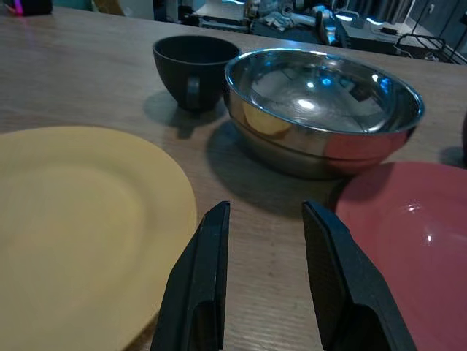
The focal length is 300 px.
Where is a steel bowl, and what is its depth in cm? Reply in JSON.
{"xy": [322, 102], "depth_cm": 31.4}
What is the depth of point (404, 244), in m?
0.21
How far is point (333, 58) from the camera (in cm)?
31.6
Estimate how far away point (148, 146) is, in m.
0.25
